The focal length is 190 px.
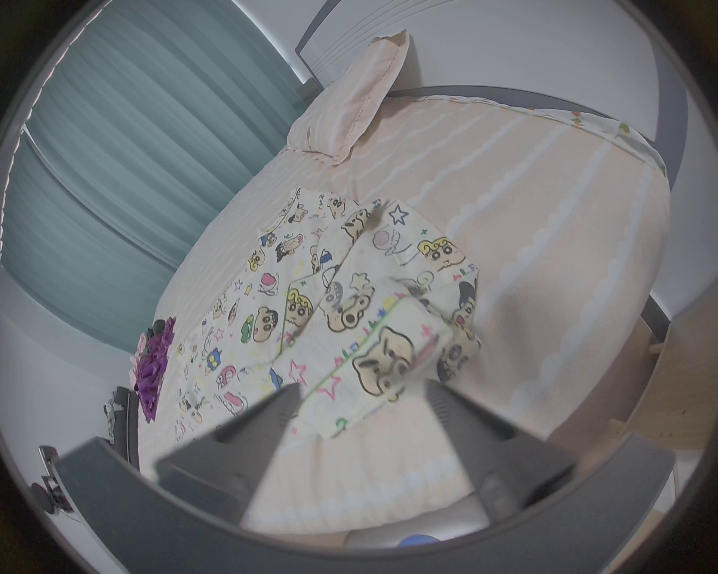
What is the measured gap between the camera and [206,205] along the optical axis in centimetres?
115.3

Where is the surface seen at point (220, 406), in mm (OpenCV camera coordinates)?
(-199, 169, 213)

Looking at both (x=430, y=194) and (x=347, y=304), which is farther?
(x=430, y=194)

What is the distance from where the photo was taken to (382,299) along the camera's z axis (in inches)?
5.93

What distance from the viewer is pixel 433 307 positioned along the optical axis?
14.8cm

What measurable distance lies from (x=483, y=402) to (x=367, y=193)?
308mm

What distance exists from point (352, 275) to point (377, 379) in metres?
0.117

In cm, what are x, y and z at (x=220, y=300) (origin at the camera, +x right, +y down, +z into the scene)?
(-31.0, 2.7, 37.5)

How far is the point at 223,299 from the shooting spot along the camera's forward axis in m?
0.371

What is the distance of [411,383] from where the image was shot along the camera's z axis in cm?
13.1

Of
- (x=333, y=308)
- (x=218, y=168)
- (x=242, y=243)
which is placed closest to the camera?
(x=333, y=308)

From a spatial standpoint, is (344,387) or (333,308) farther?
(333,308)

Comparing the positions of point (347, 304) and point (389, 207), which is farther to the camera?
point (389, 207)

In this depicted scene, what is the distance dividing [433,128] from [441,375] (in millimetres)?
435

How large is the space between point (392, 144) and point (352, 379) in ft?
1.388

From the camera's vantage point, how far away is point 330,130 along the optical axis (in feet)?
1.326

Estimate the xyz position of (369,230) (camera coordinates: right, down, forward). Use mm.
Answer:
(13, -72, 238)

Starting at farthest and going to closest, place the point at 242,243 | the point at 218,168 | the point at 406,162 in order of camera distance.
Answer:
the point at 218,168, the point at 242,243, the point at 406,162

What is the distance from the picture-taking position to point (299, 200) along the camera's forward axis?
342 millimetres

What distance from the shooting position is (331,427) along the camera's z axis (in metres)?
0.128

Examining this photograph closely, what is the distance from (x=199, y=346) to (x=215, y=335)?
0.244ft

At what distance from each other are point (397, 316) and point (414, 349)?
0.087ft

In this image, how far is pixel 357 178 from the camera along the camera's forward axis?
33.1 centimetres
